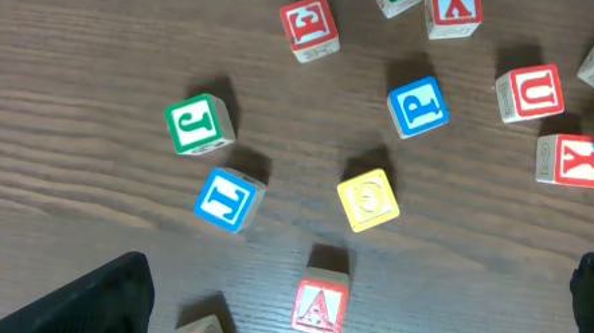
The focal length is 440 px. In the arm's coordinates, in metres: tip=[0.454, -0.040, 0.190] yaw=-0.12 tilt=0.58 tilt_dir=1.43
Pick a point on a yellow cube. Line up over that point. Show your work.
Yellow cube: at (364, 191)
Where the gripper would land: (351, 214)
Gap right in the picture ≈ 0.007 m
Gap up in the picture ≈ 0.014 m
Picture right, in the arm's axes = (cos(yaw), sin(yaw)) = (cos(-0.12), sin(-0.12)) = (0.993, -0.120)
Picture up, in the arm's axes = (-sin(yaw), cos(yaw)) = (0.120, 0.993)
Move = gap right × picture right + gap up × picture up = 0.007 × (0.993, -0.120) + 0.014 × (0.120, 0.993) = (0.009, 0.013) m
Goal = tip + move = (0.454, -0.040) + (0.009, 0.013) = (0.463, -0.027) m
Distance to move = √(0.009² + 0.013²) = 0.016 m
Lined up before moving (within 0.02 m)? 0.016 < 0.02, so yes
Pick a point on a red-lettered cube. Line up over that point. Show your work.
Red-lettered cube: at (305, 16)
Where the gripper would land: (351, 214)
Gap right in the picture ≈ -0.031 m
Gap up in the picture ≈ 0.121 m
Picture right, in the arm's axes = (cos(yaw), sin(yaw)) = (cos(-0.12), sin(-0.12)) = (0.993, -0.120)
Picture up, in the arm's axes = (-sin(yaw), cos(yaw)) = (0.120, 0.993)
Move = gap right × picture right + gap up × picture up = -0.031 × (0.993, -0.120) + 0.121 × (0.120, 0.993) = (-0.016, 0.124) m
Goal = tip + move = (0.454, -0.040) + (-0.016, 0.124) = (0.438, 0.084) m
Distance to move = √((-0.016)² + 0.124²) = 0.125 m
Lined up before moving (within 0.02 m)? 0.125 ≥ 0.02, so no
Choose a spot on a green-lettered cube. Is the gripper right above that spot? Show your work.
Green-lettered cube: at (198, 116)
Where the gripper would land: (351, 214)
Gap right in the picture ≈ -0.095 m
Gap up in the picture ≈ 0.058 m
Picture right, in the arm's axes = (cos(yaw), sin(yaw)) = (cos(-0.12), sin(-0.12)) = (0.993, -0.120)
Picture up, in the arm's axes = (-sin(yaw), cos(yaw)) = (0.120, 0.993)
Move = gap right × picture right + gap up × picture up = -0.095 × (0.993, -0.120) + 0.058 × (0.120, 0.993) = (-0.087, 0.069) m
Goal = tip + move = (0.454, -0.040) + (-0.087, 0.069) = (0.367, 0.029) m
Distance to move = √((-0.087)² + 0.069²) = 0.111 m
Lined up (within 0.02 m)? 0.111 ≥ 0.02, so no
